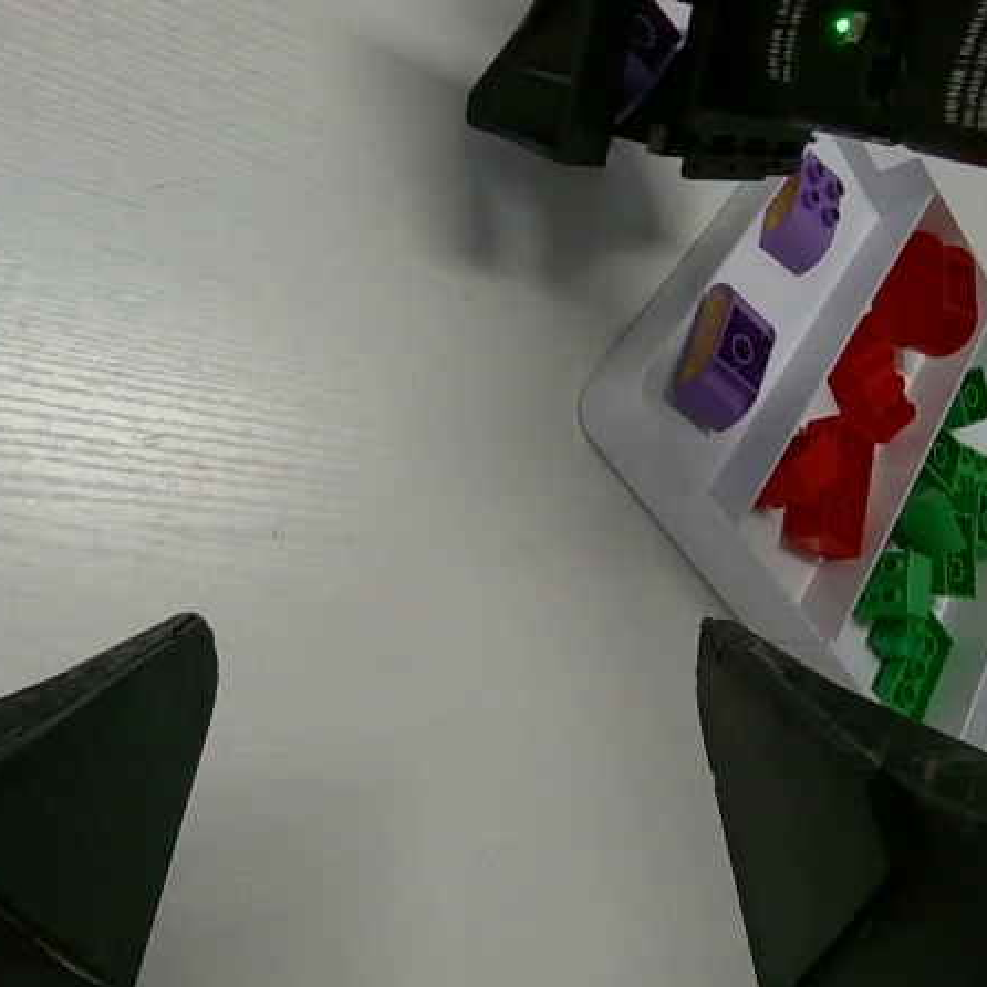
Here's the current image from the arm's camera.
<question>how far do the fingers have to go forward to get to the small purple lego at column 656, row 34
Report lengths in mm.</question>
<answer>225 mm</answer>
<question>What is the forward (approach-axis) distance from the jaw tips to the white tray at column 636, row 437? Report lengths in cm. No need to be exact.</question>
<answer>17 cm</answer>
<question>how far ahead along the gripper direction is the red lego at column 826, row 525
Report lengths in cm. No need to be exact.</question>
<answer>18 cm</answer>
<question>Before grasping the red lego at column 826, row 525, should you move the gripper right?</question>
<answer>Yes</answer>
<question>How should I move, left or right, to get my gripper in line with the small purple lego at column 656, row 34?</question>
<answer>Right</answer>
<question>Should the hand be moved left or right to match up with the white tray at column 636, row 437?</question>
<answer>Right</answer>
